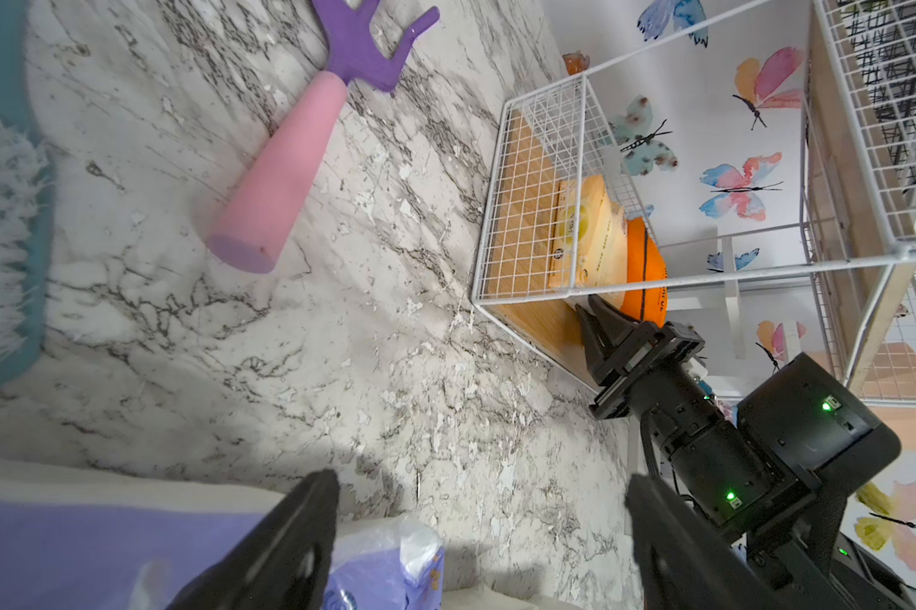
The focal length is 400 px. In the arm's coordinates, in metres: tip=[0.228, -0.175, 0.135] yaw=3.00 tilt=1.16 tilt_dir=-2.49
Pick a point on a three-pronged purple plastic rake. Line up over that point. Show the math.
Three-pronged purple plastic rake: pixel (253, 226)
Spot straight below the gripper: (217, 445)
Offset right in the image ≈ -0.010 m, after correcting for the viewing angle (in raw pixels, the point is right of the landing spot)
Offset up in the image ≈ 0.078 m
Image right, in the arm's axes = (cos(yaw), sin(yaw)) = (cos(3.00), sin(3.00)) = (-0.990, 0.141)
Image up, in the arm's axes = (-sin(yaw), cos(yaw)) = (-0.141, -0.990)
Move = offset right × image right + offset up × image up = -0.010 × (-0.990, 0.141) + 0.078 × (-0.141, -0.990) = (-0.001, -0.079) m
Goal = tip + move = (0.228, -0.175) + (-0.001, -0.079) = (0.227, -0.254) m
Length of the move = √((-0.001)² + (-0.079)²) = 0.079 m
Lined up before moving (within 0.02 m)? 0.079 ≥ 0.02, so no
